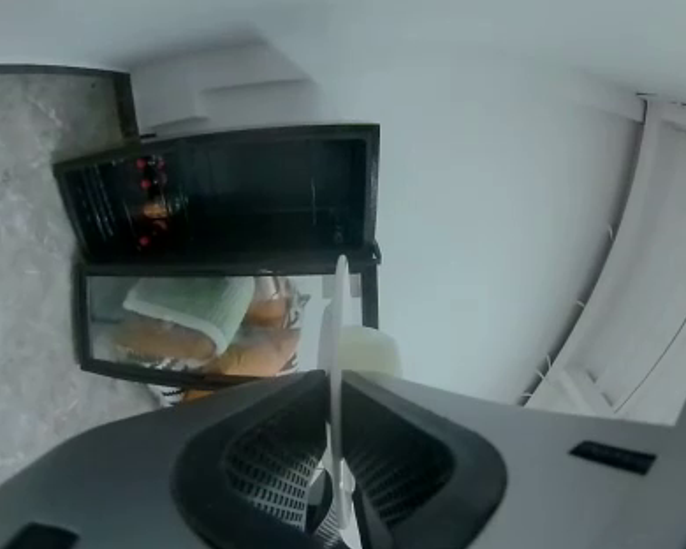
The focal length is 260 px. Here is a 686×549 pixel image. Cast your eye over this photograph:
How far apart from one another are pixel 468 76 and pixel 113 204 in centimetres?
140.5

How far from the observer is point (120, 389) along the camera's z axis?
85.3 centimetres

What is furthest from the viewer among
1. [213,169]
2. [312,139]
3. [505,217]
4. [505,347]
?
[505,347]

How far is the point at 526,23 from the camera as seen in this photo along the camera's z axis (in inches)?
25.70

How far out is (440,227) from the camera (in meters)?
1.167

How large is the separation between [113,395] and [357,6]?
1.715 metres

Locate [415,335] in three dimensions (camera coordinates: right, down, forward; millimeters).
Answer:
(433, 367, 1551)

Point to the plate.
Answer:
[338,314]

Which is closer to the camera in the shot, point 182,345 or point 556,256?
point 182,345

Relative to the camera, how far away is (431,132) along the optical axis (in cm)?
93.3

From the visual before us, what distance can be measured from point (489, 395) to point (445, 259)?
160.1cm

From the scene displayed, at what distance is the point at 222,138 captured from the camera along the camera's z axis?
0.536 meters

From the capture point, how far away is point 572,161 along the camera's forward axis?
101.8 cm

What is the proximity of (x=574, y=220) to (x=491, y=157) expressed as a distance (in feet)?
2.406

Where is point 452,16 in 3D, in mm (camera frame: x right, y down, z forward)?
(413, -928, 662)

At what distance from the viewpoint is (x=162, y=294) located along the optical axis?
2.543 ft

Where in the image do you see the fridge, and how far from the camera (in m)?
(240, 199), 0.916 m

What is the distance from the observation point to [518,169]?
103.7 cm

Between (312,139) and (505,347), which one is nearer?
(312,139)
